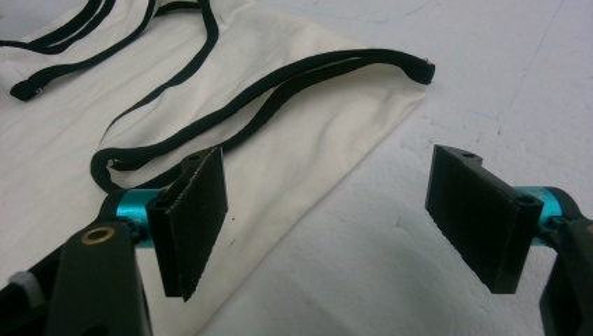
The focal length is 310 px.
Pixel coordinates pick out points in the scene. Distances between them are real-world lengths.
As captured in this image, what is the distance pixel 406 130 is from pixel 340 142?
0.031m

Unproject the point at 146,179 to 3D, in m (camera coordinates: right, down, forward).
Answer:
(-0.073, 0.006, 0.147)

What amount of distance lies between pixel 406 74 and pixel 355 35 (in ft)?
0.168

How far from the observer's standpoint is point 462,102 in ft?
0.481

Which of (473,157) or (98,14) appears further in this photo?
(98,14)

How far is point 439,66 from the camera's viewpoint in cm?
16.5

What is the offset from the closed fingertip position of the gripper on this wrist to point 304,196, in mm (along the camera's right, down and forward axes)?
(-5, 6, 17)

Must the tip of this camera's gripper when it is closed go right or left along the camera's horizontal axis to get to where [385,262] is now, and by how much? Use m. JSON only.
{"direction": "right", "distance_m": 0.023}

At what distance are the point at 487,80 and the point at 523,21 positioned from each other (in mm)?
59

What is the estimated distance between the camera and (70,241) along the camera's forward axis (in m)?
0.062

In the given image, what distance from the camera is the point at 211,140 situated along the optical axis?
0.515ft

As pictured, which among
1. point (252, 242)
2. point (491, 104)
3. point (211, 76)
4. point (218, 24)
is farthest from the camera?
point (218, 24)

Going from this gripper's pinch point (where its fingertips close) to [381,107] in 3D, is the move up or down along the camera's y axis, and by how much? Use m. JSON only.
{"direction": "up", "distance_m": 0.037}

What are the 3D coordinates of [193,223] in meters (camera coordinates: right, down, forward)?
(-0.026, 0.014, 0.076)

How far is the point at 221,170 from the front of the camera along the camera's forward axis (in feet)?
0.320

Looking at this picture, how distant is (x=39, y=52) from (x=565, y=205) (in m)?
0.363

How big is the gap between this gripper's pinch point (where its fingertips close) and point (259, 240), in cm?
3.4

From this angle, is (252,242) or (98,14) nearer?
(252,242)

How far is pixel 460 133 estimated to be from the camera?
0.136 m

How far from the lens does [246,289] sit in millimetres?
111

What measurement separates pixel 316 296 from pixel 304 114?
0.292ft

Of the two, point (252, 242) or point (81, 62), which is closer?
point (252, 242)

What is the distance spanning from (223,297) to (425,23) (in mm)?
193

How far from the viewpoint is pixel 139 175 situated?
152 mm

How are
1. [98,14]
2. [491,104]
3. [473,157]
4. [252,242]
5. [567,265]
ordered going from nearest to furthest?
[567,265], [473,157], [252,242], [491,104], [98,14]

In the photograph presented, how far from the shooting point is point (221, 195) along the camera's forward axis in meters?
0.097

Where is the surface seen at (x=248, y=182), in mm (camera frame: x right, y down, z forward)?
(-22, 7, 139)
